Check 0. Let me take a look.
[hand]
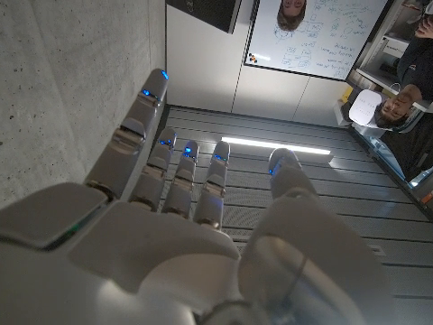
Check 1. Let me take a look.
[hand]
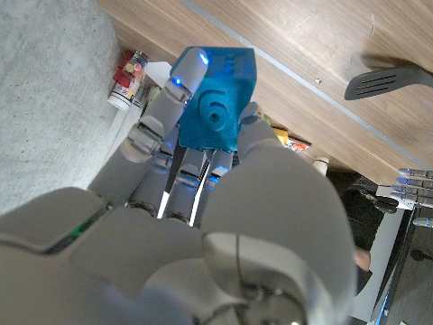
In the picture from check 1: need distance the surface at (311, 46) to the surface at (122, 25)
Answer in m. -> 0.66 m
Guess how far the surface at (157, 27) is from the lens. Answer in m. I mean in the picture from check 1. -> 0.59 m
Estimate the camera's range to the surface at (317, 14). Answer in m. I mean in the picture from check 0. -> 1.85 m
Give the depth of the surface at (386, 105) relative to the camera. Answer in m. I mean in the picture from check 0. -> 1.65 m
